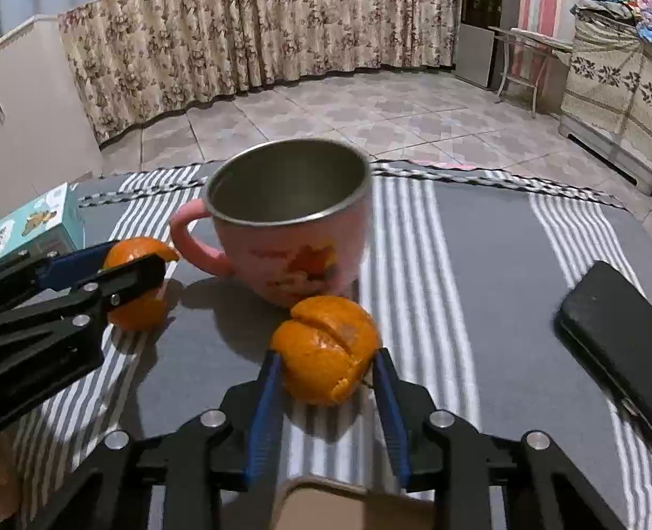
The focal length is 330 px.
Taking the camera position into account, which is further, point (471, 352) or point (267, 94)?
point (267, 94)

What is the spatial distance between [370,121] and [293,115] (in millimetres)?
408

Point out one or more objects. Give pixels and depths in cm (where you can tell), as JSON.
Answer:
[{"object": "mug", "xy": [287, 231], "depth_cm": 12.4}, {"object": "striped cloth", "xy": [453, 242], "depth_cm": 21.1}, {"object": "black case", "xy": [637, 364]}]

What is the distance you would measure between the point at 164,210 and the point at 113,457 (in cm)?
23.2

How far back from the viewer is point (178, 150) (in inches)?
56.21

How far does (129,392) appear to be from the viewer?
0.145 meters

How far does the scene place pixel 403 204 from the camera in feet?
0.777

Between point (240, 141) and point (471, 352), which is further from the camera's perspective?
point (240, 141)

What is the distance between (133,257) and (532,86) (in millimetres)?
2520

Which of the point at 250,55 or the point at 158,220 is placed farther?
the point at 250,55

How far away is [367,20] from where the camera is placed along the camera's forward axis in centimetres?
189.6

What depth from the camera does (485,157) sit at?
126.8 cm

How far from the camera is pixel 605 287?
0.157m

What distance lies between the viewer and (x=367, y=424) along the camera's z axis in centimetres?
13.4

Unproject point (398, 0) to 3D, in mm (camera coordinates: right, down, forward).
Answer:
(540, -1970, 1810)

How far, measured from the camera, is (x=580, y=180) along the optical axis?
1.183 metres

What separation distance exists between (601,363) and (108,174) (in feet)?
5.996

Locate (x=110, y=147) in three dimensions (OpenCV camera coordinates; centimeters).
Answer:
(-132.0, -73.2, 161.1)
